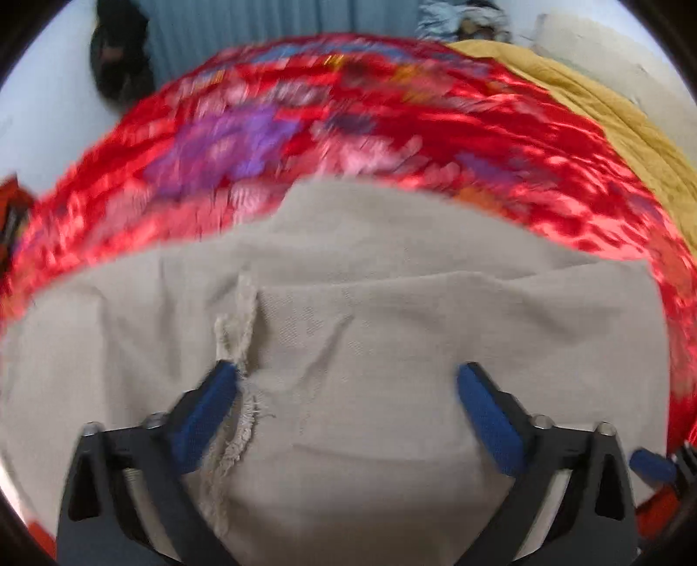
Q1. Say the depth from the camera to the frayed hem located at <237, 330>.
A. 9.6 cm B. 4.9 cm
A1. A. 9.6 cm

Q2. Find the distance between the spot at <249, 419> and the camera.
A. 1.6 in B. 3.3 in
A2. B. 3.3 in

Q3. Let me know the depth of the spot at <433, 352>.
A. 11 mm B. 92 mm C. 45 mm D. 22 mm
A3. B. 92 mm

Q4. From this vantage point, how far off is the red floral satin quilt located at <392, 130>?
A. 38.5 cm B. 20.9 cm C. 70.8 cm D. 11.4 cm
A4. B. 20.9 cm

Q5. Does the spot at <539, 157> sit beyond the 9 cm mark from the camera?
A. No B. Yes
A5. B. Yes

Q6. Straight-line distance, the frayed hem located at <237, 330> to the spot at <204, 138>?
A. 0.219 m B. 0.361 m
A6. A. 0.219 m

